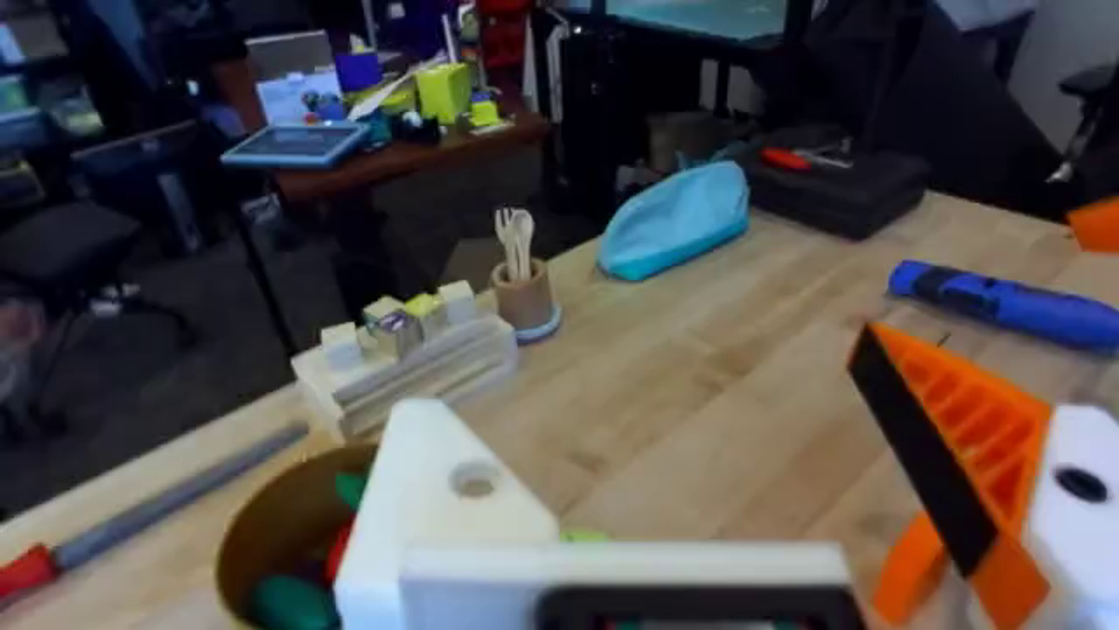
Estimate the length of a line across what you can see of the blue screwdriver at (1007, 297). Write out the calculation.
Real size ≈ 4.2 cm
Endpoints: (1000, 325), (1011, 282)
Size in pixels = √((1011 − 1000)² + (325 − 282)²) = 44 px
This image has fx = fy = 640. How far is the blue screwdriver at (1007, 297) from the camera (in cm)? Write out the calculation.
Depth = focal length × real size ÷ size in pixels = 640 × 4.2 ÷ 44 = 61.1 cm
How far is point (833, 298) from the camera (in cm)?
70.4
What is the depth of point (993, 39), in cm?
182.3
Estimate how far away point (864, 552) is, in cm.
44.5
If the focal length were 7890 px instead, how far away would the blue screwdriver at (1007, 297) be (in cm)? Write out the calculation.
Depth = focal length × real size ÷ size in pixels = 7890 × 4.2 ÷ 44 = 753.1 cm
